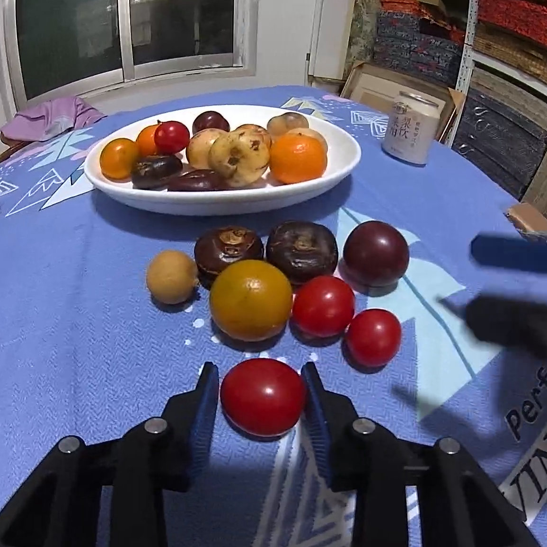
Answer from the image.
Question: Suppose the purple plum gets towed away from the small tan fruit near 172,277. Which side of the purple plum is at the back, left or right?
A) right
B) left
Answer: B

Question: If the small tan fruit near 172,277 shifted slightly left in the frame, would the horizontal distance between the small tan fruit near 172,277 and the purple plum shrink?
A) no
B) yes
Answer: A

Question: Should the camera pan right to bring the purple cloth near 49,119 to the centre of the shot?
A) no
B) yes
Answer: A

